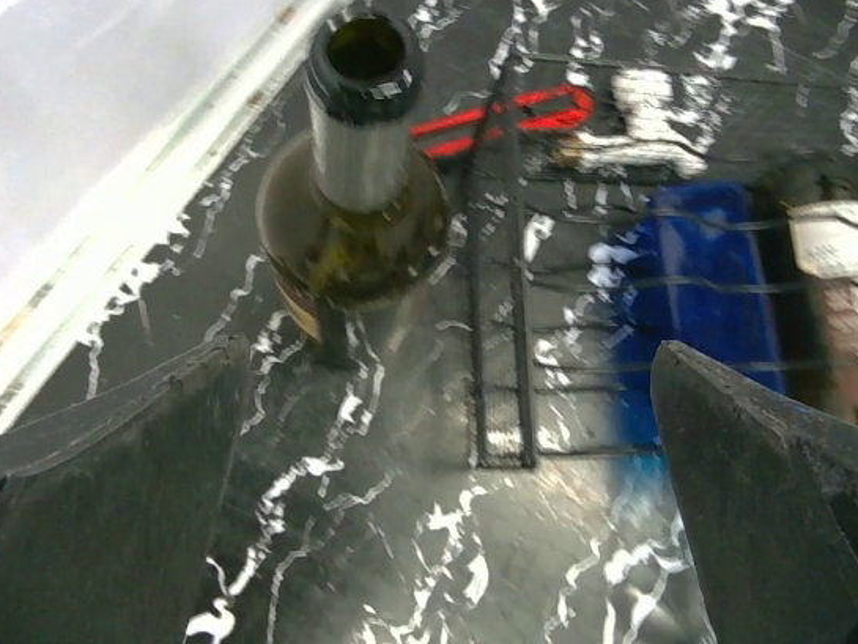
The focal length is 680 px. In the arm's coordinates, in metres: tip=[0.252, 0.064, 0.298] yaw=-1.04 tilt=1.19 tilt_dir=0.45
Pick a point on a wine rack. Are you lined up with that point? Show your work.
Wine rack: at (547, 207)
Spot straight below the gripper: (367, 437)
Gap right in the picture ≈ 0.118 m
Gap up in the picture ≈ 0.158 m
Picture right, in the arm's axes = (cos(yaw), sin(yaw)) = (cos(-1.04), sin(-1.04)) = (0.506, -0.862)
Picture up, in the arm's axes = (-sin(yaw), cos(yaw)) = (0.862, 0.506)
Move = gap right · picture right + gap up · picture up = 0.118 · (0.506, -0.862) + 0.158 · (0.862, 0.506) = (0.196, -0.022) m
Goal = tip + move = (0.252, 0.064) + (0.196, -0.022) = (0.448, 0.042) m
Length of the move = √(0.196² + (-0.022)²) = 0.197 m
Lined up (within 0.02 m)? 0.197 ≥ 0.02, so no
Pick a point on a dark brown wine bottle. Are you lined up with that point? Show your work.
Dark brown wine bottle: at (839, 317)
Spot straight below the gripper: (367, 437)
Gap right in the picture ≈ 0.271 m
Gap up in the picture ≈ 0.066 m
Picture right, in the arm's axes = (cos(yaw), sin(yaw)) = (cos(-1.04), sin(-1.04)) = (0.506, -0.862)
Picture up, in the arm's axes = (-sin(yaw), cos(yaw)) = (0.862, 0.506)
Move = gap right · picture right + gap up · picture up = 0.271 · (0.506, -0.862) + 0.066 · (0.862, 0.506) = (0.194, -0.200) m
Goal = tip + move = (0.252, 0.064) + (0.194, -0.200) = (0.446, -0.136) m
Length of the move = √(0.194² + (-0.200)²) = 0.279 m
Lined up (within 0.02 m)? 0.279 ≥ 0.02, so no
